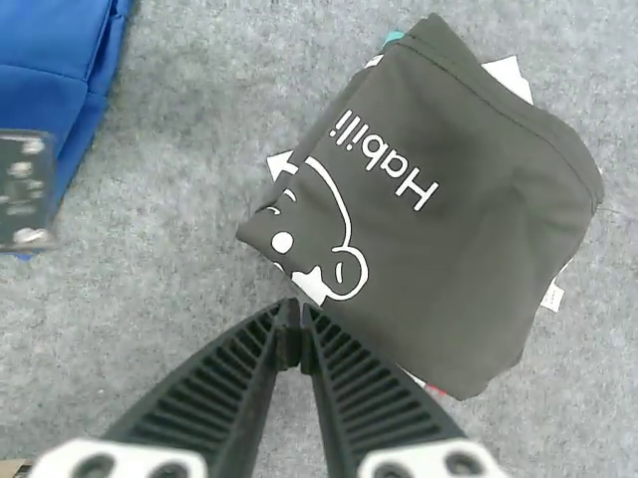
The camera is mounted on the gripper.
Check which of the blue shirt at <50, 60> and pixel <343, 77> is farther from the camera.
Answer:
Pixel <343, 77>
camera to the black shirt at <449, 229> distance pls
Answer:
Around 24.6 centimeters
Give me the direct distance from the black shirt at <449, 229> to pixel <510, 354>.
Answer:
Around 7.4 centimeters
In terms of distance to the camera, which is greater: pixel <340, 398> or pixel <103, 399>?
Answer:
Pixel <103, 399>
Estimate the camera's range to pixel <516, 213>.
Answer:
Around 24.7 centimeters
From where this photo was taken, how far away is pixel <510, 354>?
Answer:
Around 24.0 centimeters
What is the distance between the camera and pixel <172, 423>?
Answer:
Around 8.5 centimeters
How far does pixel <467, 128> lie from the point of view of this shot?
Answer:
Around 24.5 centimeters
